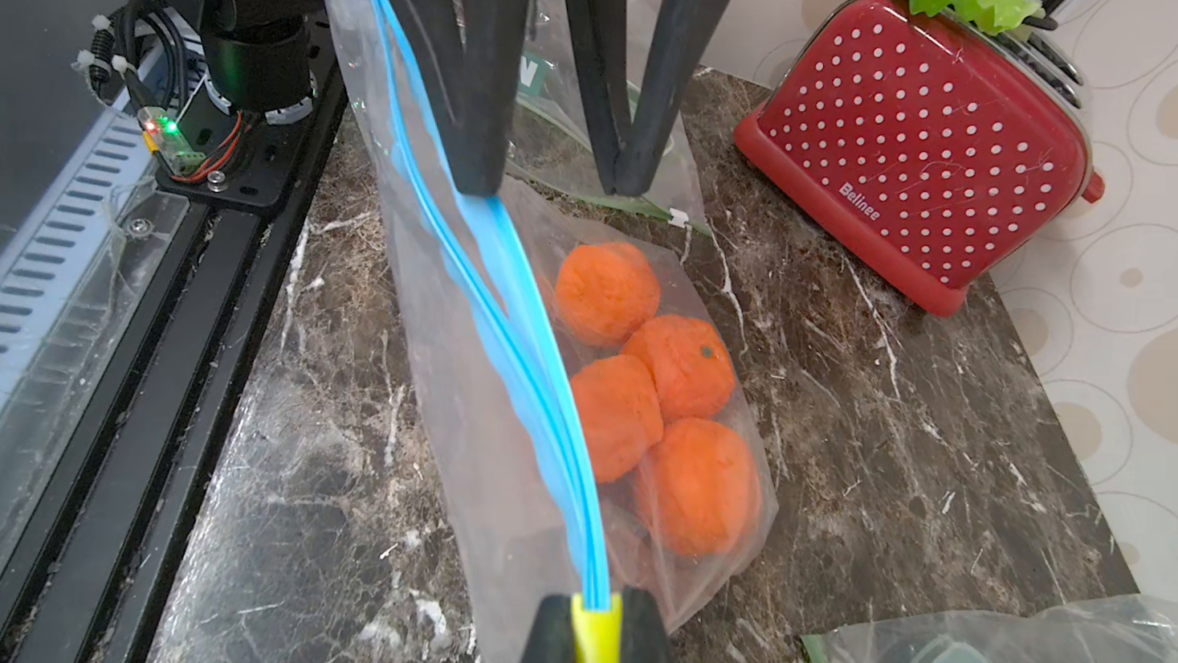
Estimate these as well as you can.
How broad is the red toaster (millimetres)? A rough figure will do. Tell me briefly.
Around 239 millimeters, I'd say.
